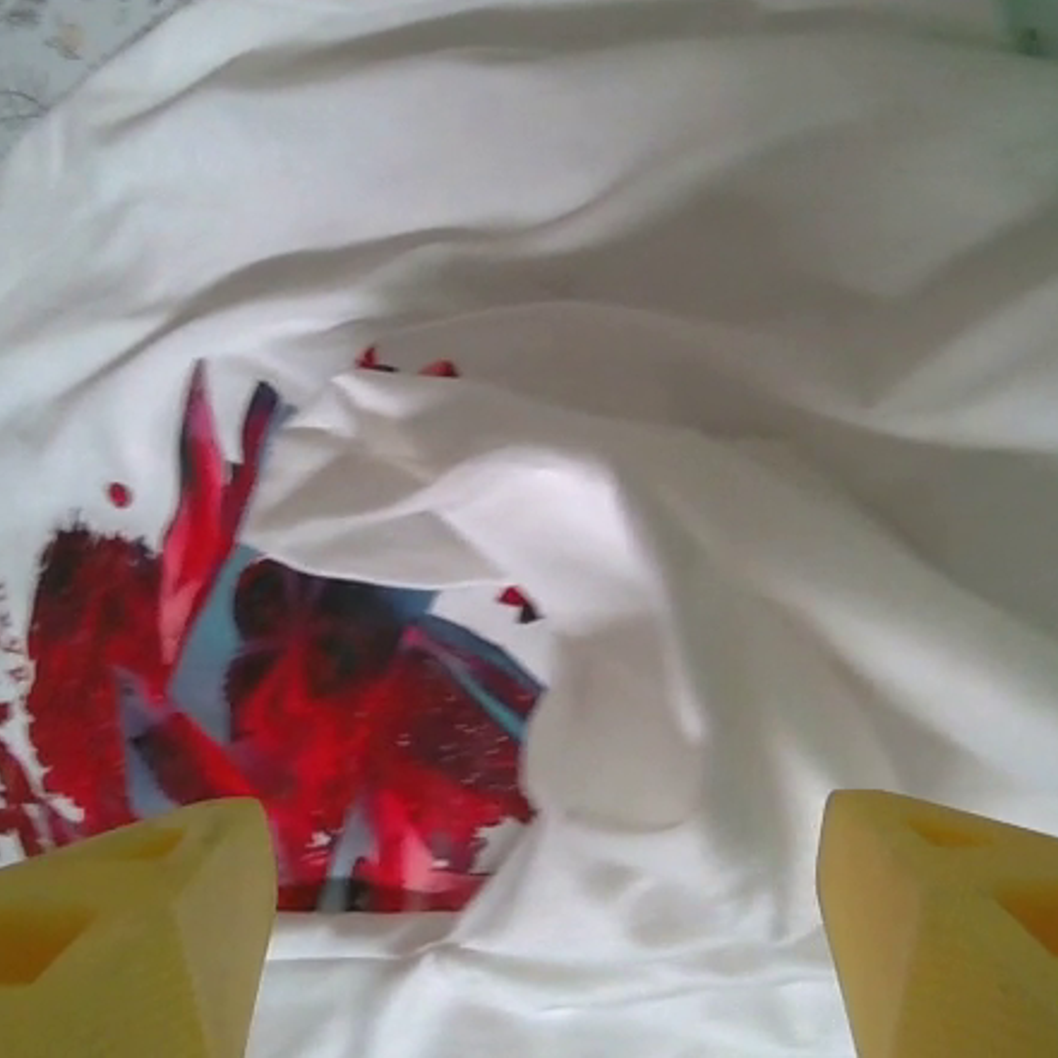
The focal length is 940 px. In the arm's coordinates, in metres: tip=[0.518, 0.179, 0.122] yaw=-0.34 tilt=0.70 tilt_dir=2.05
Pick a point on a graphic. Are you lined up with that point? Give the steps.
Graphic: pixel (291, 725)
Where the gripper would land if it went straight down: (734, 721)
Offset right in the picture ≈ -0.136 m
Offset up in the picture ≈ -0.025 m
Picture right, in the arm's axes = (cos(yaw), sin(yaw)) = (cos(-0.34), sin(-0.34)) = (0.943, -0.333)
Picture up, in the arm's axes = (-sin(yaw), cos(yaw)) = (0.333, 0.943)
Move = offset right × picture right + offset up × picture up = -0.136 × (0.943, -0.333) + (-0.025) × (0.333, 0.943) = (-0.137, 0.022) m
Goal = tip + move = (0.518, 0.179) + (-0.137, 0.022) = (0.381, 0.201) m
Length of the move = √((-0.137)² + 0.022²) = 0.139 m
Lined up (within 0.02 m)? 0.139 ≥ 0.02, so no
